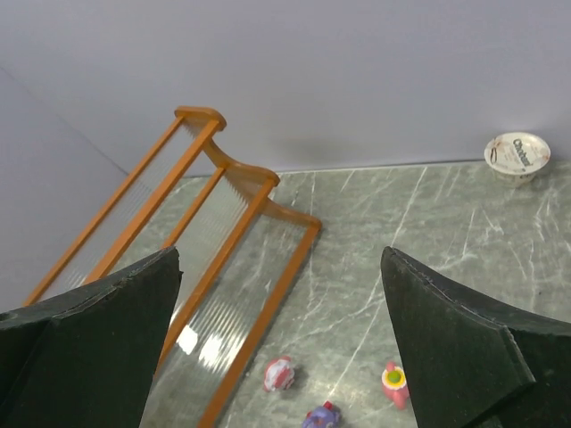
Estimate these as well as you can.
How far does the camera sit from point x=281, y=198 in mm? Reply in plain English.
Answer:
810 millimeters or so.
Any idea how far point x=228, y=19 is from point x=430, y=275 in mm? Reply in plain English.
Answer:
Just about 567 millimeters.
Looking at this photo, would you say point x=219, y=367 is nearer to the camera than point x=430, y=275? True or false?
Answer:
False.
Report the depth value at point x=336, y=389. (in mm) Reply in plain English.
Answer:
Approximately 536 millimeters.
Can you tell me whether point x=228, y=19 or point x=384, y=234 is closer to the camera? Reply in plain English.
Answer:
Point x=228, y=19.
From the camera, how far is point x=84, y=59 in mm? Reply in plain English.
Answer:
Maybe 690 millimeters.
